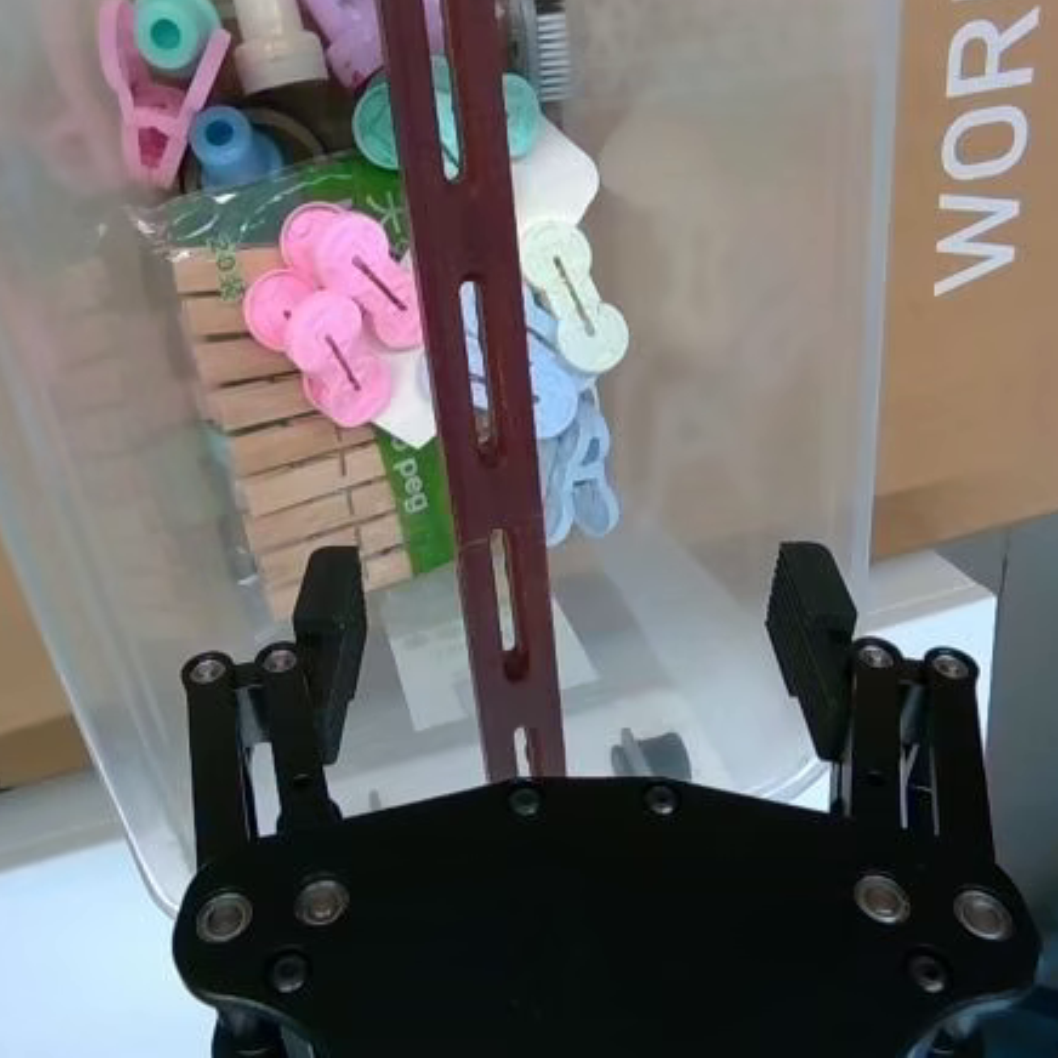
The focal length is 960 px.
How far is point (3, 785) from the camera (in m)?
0.399
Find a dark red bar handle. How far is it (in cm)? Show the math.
Location: (462, 219)
Opposite edges: (426, 338), (522, 326)
Size in pixels = √((522 − 426)² + (338 − 326)²) = 97 px
Physical size ≈ 1.8 cm
Distance = focal length × physical size ÷ size in pixels = 960 × 1.8 ÷ 97 = 17.8 cm
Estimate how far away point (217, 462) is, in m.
0.343
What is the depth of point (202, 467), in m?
0.344
